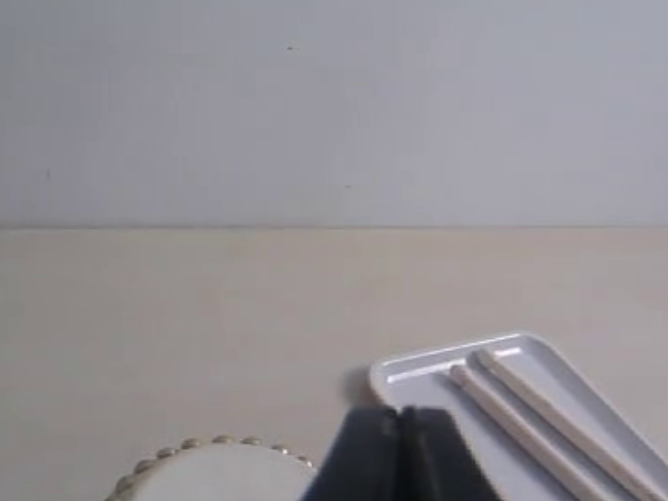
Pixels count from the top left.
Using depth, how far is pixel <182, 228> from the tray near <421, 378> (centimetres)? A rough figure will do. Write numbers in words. Twenty-three centimetres.
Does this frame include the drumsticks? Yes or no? Yes.
